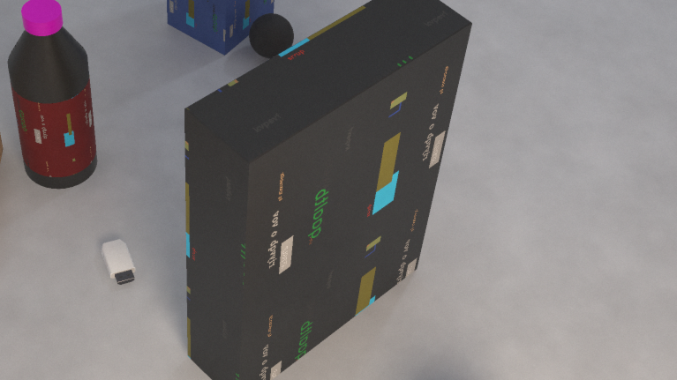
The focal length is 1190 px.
The point at x=397, y=149 has a depth from the camera of 32.5 inches.
The camera sees the box near x=315, y=183 at a depth of 30.2 inches.
In terms of distance to the camera, between the ball near x=271, y=35 and the plug near x=118, y=261 the larger belongs to the ball.
Between the bottle near x=52, y=99 and the point at x=530, y=126, the lens is nearest to the bottle near x=52, y=99.
The camera is separated from the point at x=268, y=46 by 44.0 inches.
For the point at x=613, y=227 versus the point at x=293, y=296, closer to the camera is the point at x=293, y=296.
The point at x=593, y=286 sits 39.3 inches from the camera.
From the ball near x=271, y=35 to the bottle near x=52, y=99 it is 9.9 inches.
